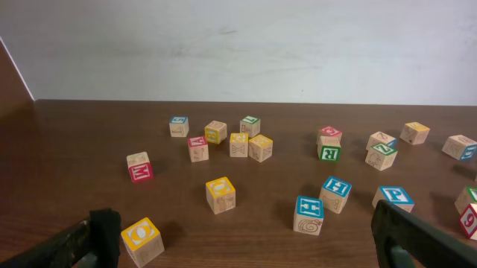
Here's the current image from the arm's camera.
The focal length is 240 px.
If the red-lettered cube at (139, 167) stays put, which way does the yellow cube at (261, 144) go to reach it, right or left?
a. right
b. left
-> b
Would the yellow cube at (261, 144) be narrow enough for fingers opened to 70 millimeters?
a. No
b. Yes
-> b
